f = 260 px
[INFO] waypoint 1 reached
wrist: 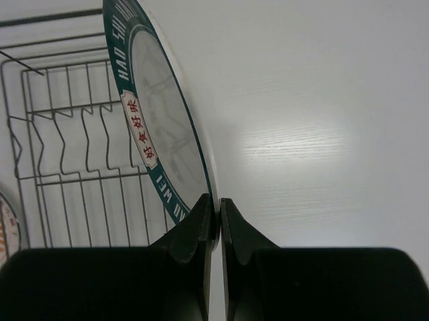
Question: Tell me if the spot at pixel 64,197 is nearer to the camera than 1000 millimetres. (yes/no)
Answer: Yes.

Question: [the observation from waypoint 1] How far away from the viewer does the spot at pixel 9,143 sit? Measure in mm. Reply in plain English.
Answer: The spot at pixel 9,143 appears at a camera distance of 411 millimetres.

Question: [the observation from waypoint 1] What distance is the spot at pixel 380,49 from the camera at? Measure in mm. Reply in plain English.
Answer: The spot at pixel 380,49 has a depth from the camera of 377 millimetres.

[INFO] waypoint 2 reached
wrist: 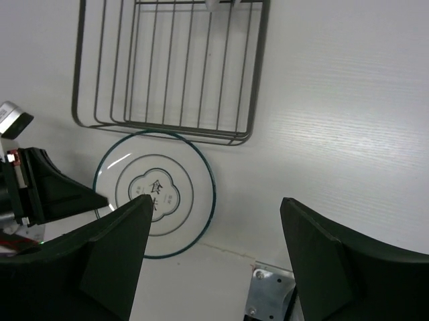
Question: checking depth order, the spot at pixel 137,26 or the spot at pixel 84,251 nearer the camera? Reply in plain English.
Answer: Depth-wise, of the spot at pixel 137,26 and the spot at pixel 84,251, the nearer is the spot at pixel 84,251.

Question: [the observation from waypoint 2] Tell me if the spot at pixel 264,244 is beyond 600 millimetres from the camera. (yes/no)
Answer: No.

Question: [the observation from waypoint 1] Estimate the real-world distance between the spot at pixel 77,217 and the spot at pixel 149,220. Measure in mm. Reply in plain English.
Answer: A straight line from the spot at pixel 77,217 to the spot at pixel 149,220 would be 116 millimetres long.

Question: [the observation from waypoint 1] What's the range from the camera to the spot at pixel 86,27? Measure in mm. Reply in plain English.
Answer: Looking through the camera, the spot at pixel 86,27 is about 393 millimetres away.

